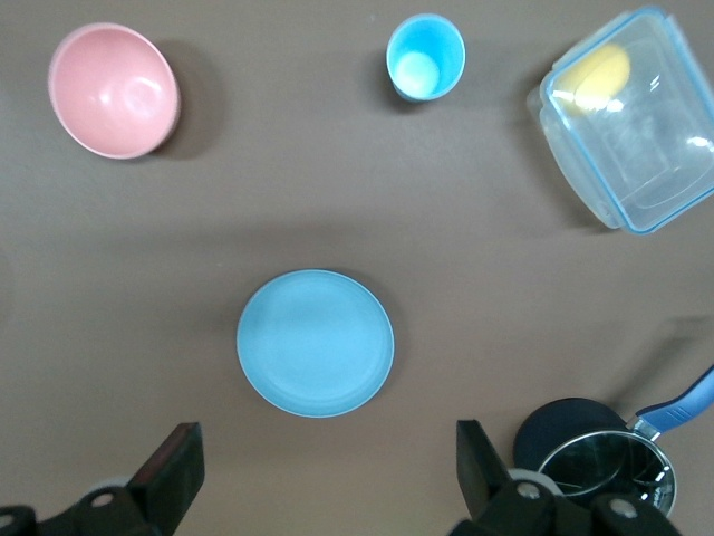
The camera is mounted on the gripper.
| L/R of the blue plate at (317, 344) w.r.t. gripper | Left |
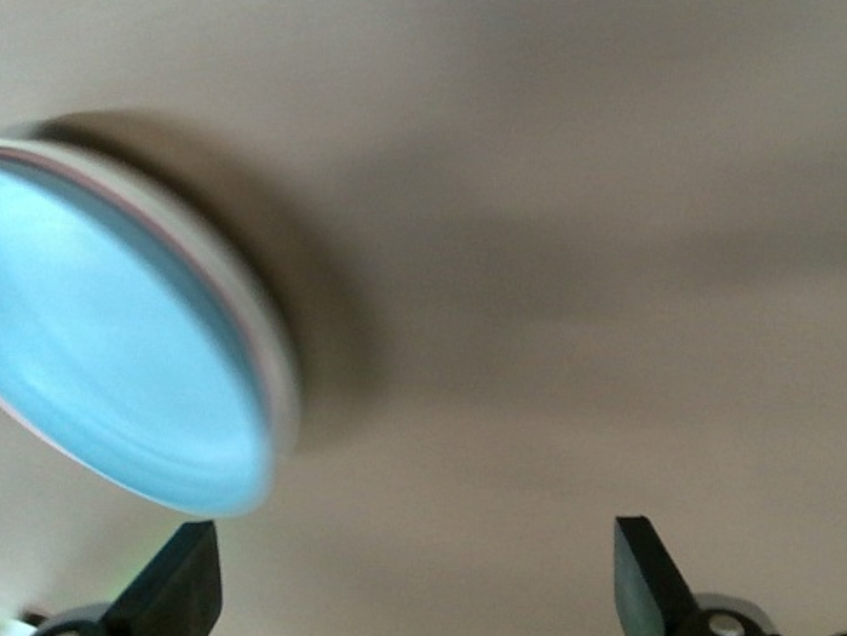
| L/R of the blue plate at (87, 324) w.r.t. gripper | Left |
